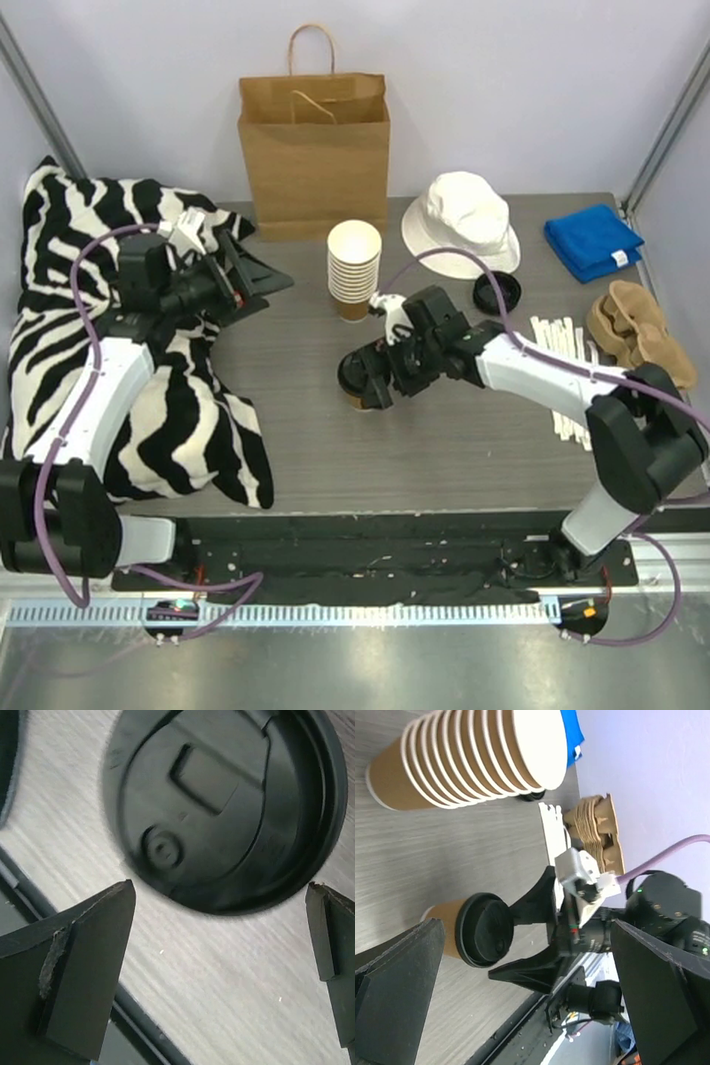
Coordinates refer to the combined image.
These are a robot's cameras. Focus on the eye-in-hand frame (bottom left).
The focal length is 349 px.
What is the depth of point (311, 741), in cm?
10.4
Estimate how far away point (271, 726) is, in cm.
9.7
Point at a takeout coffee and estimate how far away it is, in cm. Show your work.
Position in the image: (223, 781)
Edge pixels: (113, 729), (335, 840)
Size in the image = sqrt((335 - 113)^2 + (840 - 729)^2) = 248 px
Actual size ≈ 8.1 cm
Depth = focal length * actual size / size in the image = 349 * 8.1 / 248 = 11.4 cm
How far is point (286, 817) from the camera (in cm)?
10.1
